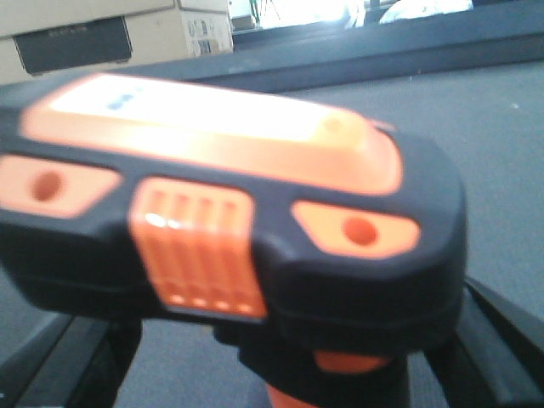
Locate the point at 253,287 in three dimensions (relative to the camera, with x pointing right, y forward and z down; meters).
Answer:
(-0.002, 0.062, 0.014)

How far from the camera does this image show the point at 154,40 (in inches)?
29.41

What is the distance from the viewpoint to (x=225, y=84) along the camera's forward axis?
734 millimetres

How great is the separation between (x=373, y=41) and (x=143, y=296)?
0.669m

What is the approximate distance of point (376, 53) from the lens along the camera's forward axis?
66.7cm

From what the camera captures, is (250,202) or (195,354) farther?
(195,354)

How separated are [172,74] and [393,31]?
373 millimetres

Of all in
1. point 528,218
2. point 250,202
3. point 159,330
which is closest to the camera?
point 250,202

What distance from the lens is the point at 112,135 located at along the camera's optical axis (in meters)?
0.067

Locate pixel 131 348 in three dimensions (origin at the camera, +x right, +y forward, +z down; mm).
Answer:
(-31, 97, 36)

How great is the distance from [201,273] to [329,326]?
2.0cm

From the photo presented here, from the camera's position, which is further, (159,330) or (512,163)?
(512,163)

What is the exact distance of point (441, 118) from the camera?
1.665 ft

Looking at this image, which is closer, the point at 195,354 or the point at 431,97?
the point at 195,354

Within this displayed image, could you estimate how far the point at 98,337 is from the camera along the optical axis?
82mm

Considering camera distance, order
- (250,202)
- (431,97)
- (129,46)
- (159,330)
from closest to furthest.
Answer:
(250,202), (159,330), (431,97), (129,46)

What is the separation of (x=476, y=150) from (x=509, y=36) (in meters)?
0.310

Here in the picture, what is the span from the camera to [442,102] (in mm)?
554

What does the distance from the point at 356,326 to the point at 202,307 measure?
2.4 centimetres

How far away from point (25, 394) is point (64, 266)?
0.078 ft

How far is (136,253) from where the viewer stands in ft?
0.199

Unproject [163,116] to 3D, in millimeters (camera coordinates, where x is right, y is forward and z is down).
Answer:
(-18, 71, -13)

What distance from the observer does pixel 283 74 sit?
710 mm
